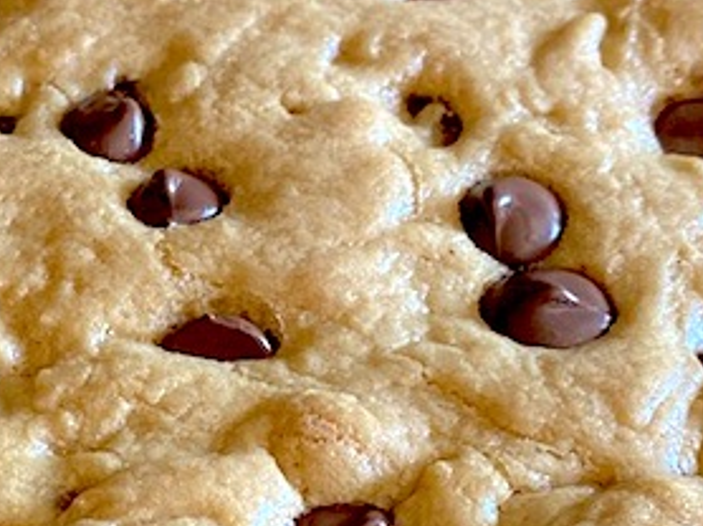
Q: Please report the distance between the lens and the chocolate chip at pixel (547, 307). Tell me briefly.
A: Roughly 25.4 cm from the viewpoint.
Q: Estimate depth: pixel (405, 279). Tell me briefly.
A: 26.0 cm.
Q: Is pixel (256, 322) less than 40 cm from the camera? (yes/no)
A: yes
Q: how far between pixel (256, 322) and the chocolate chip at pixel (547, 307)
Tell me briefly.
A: ~2.7 cm
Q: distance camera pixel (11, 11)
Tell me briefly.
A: Maybe 28.7 cm.
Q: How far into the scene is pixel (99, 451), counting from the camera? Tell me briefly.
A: I'd estimate 24.8 cm.
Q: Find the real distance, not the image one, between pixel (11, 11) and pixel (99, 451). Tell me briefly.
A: roughly 5.9 cm
